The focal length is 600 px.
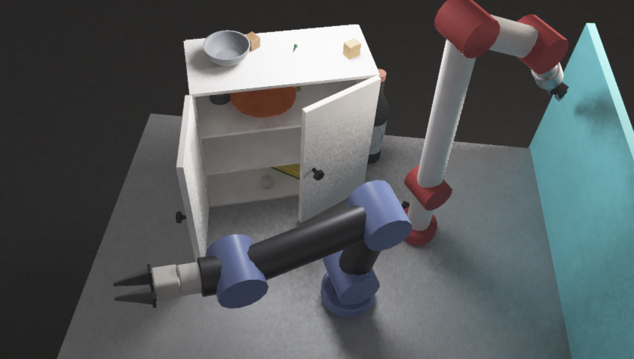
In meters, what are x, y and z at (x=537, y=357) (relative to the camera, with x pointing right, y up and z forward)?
(0.498, -0.401, 1.347)

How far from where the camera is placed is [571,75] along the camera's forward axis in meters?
1.505

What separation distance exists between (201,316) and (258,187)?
396 millimetres

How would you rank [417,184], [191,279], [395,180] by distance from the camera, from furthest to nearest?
[395,180]
[417,184]
[191,279]

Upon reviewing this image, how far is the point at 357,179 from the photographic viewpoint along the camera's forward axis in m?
1.576

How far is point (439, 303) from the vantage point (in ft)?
4.671

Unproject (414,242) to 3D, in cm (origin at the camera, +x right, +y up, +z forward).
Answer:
(24.8, -16.1, 151.8)

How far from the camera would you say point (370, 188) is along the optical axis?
3.922 feet

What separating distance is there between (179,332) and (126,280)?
29.0 cm

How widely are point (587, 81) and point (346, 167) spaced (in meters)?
0.604

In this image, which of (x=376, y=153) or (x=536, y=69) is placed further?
(x=376, y=153)

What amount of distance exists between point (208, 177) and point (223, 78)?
1.311 feet

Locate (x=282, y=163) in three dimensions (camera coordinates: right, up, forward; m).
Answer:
(-0.087, 0.040, 1.502)

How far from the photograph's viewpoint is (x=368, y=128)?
1.440 meters

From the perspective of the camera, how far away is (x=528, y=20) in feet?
3.677

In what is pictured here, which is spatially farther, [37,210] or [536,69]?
[37,210]

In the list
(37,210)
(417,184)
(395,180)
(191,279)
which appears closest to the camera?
(191,279)

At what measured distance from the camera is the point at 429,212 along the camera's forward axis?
4.784ft

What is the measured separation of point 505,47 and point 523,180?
69.2cm

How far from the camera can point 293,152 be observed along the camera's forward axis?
1.528 m

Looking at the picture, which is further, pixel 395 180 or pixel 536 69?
pixel 395 180

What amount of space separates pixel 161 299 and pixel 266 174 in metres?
0.610

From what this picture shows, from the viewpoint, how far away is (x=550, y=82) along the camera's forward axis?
4.138 ft
